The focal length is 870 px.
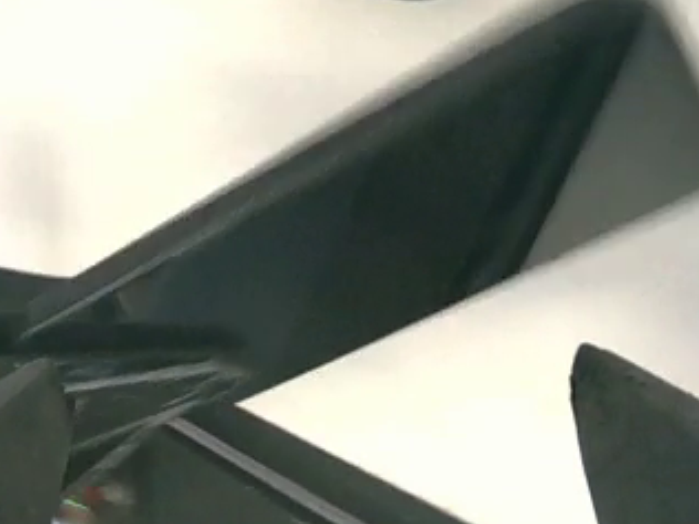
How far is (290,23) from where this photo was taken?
0.36m

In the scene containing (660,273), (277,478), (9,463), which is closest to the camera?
(9,463)

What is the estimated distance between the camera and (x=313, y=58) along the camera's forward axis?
1.169ft

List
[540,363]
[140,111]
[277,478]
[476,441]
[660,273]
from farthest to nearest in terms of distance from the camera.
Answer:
[140,111] → [277,478] → [476,441] → [540,363] → [660,273]

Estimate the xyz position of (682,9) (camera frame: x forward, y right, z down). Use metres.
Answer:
(0.241, 0.092, -0.070)

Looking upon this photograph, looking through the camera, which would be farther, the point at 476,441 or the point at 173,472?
the point at 173,472

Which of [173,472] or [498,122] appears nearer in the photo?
[498,122]

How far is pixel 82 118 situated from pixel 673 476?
470 mm

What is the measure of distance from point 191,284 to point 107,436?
5.4 centimetres

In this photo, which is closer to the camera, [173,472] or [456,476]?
[456,476]

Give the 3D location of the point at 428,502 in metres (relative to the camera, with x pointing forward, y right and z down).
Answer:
(0.332, 0.030, 0.093)

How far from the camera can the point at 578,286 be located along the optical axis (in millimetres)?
273

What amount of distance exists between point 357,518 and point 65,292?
0.718 feet

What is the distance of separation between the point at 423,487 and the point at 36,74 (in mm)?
390

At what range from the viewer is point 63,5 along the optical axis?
1.713 feet

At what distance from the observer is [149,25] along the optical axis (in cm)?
45.0

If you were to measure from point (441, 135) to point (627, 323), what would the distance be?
0.14 meters

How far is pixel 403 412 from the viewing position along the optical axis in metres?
0.34

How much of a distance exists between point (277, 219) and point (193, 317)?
3.6 cm

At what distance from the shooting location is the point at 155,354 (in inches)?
7.47

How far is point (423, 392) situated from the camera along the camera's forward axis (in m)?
0.33

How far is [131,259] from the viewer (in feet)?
0.56

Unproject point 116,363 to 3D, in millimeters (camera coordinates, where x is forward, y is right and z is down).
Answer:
(186, -51, 22)
